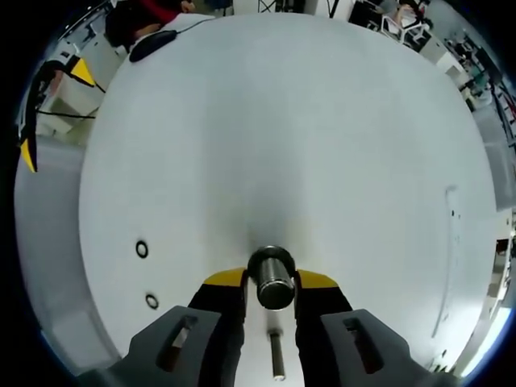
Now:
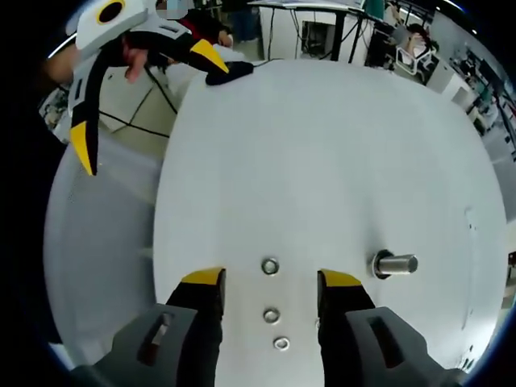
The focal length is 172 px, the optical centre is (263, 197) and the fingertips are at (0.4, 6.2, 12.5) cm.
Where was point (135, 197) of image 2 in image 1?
[67, 190]
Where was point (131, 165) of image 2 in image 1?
[61, 163]
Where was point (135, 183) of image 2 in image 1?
[65, 178]
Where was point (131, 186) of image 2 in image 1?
[63, 182]
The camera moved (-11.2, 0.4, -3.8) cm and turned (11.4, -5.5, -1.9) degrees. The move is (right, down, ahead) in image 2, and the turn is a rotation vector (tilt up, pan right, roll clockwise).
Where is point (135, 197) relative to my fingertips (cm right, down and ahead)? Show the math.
Same point in image 1: (67, 190)
Lens distortion: too large to triangulate
Depth ≈ 20.0 cm
Right of the camera ≈ -18.6 cm
Down from the camera ≈ 0.0 cm
From the fingertips = (right, down, depth) − fingertips = (-18.6, 0.0, 20.0) − (0.4, 6.2, 12.5) = (-19.0, -6.2, 7.5) cm
Between the fingers? no
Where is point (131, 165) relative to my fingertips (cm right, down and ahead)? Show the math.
Same point in image 1: (61, 163)
Lens distortion: too large to triangulate
Depth ≈ 19.5 cm
Right of the camera ≈ -19.6 cm
Down from the camera ≈ -4.7 cm
From the fingertips = (right, down, depth) − fingertips = (-19.6, -4.7, 19.5) − (0.4, 6.2, 12.5) = (-20.0, -10.9, 7.0) cm
Between the fingers? no
